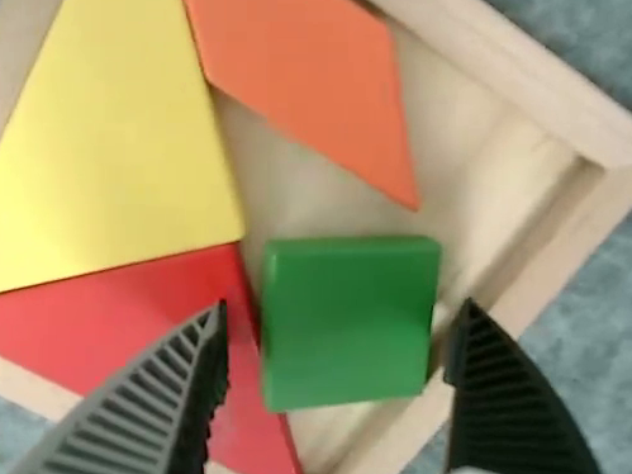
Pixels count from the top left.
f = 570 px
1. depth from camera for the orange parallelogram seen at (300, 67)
10.4 centimetres.
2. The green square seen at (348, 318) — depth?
11.9 centimetres.
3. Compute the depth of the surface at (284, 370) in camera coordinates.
12.0 centimetres.
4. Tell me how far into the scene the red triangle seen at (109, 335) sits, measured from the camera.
12.1 centimetres.
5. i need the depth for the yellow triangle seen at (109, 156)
10.8 centimetres.
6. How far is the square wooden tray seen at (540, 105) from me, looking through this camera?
11.1 centimetres.
